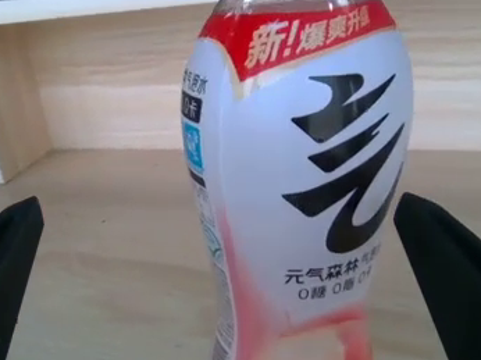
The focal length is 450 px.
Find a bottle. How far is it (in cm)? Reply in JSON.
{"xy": [296, 92], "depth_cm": 10.3}
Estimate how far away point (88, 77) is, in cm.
48.1
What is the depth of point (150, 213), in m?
0.372
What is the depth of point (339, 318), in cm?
13.7
